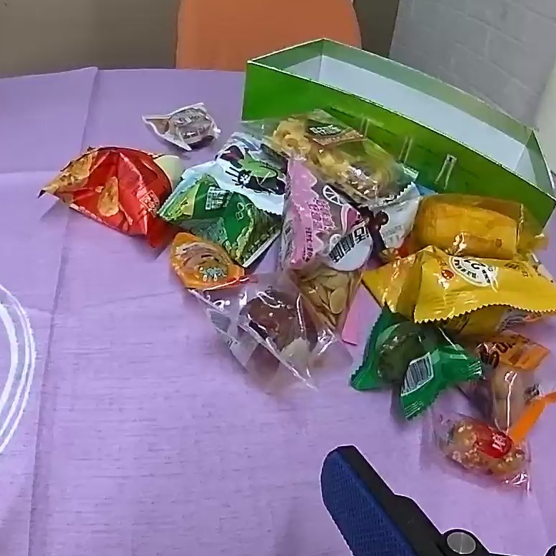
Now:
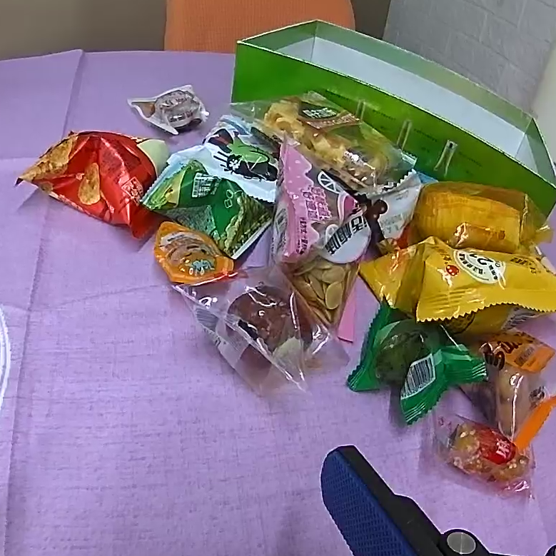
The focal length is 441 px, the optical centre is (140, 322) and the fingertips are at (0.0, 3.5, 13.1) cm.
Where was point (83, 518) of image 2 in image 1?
[105, 505]
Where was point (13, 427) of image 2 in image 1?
[38, 421]
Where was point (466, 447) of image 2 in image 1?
[463, 441]
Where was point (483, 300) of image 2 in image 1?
[477, 301]
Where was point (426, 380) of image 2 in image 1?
[424, 377]
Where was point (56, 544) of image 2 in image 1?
[78, 529]
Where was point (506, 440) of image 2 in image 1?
[502, 434]
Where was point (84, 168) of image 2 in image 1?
[104, 182]
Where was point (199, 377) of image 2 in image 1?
[213, 375]
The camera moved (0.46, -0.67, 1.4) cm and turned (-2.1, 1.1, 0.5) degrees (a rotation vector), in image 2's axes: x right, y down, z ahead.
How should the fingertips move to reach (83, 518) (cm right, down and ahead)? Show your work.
Match in image 1: (105, 505)
Lens distortion: too large to triangulate
Depth ≈ 15.1 cm
Right of the camera ≈ -2.1 cm
Down from the camera ≈ 7.3 cm
Offset = (right, down, depth) - fingertips = (-2.1, 7.3, 15.1) - (0.0, 3.5, 13.1) = (-2.1, 3.8, 2.0) cm
Would the fingertips close on that exact spot? no
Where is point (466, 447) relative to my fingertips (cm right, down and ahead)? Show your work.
Match in image 1: (463, 441)
Lens distortion: too large to triangulate
Depth ≈ 14.7 cm
Right of the camera ≈ 14.1 cm
Down from the camera ≈ 5.4 cm
Offset = (right, down, depth) - fingertips = (14.1, 5.4, 14.7) - (0.0, 3.5, 13.1) = (14.1, 1.9, 1.6) cm
Would the fingertips close on that exact spot? no
